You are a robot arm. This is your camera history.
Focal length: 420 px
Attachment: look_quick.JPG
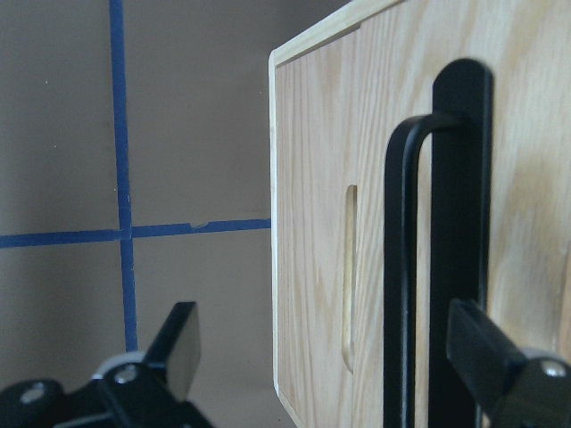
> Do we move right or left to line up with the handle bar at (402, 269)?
right
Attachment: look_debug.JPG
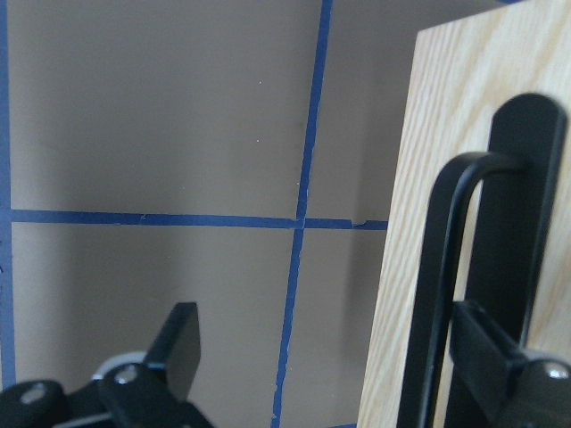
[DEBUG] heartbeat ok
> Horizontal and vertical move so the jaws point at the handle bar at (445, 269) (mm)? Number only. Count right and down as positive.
+39, -24
